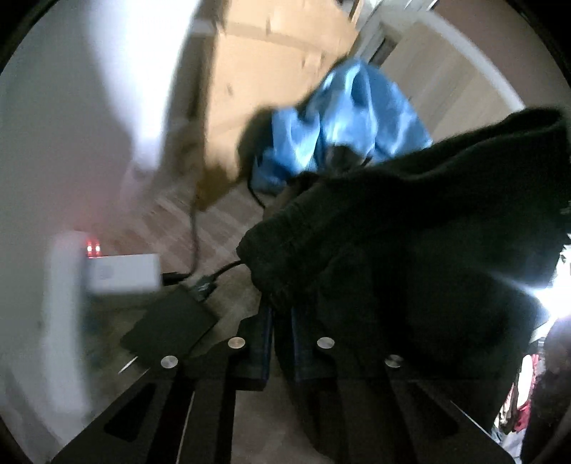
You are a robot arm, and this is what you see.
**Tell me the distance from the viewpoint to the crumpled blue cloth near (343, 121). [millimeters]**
293 millimetres

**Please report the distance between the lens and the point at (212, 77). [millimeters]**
124 millimetres

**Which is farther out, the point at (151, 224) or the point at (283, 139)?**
The point at (283, 139)

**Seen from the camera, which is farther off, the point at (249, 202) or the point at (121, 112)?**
The point at (249, 202)

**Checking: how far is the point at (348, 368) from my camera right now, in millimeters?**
61 millimetres

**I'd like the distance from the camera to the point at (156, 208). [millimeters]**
195 millimetres

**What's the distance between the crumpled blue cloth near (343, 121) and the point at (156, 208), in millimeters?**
283 millimetres

